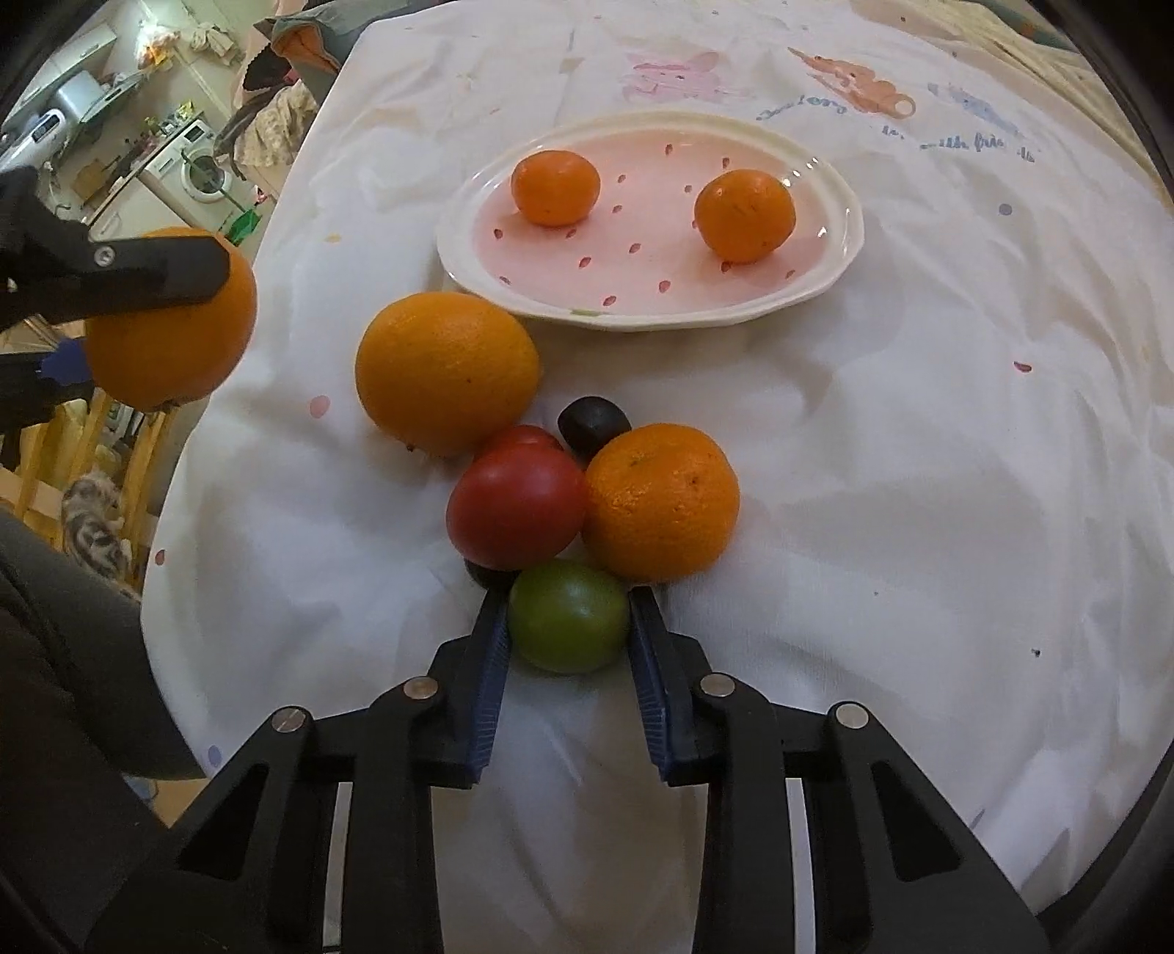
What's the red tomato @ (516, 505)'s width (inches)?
about 1.5 inches
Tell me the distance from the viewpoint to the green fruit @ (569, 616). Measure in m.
about 0.105 meters
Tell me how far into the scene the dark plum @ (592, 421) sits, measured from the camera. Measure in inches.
about 5.5 inches
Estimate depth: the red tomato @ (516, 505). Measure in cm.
about 10.5 centimeters
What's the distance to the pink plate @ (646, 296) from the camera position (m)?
about 0.173 meters
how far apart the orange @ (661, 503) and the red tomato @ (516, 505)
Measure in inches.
about 1.3 inches
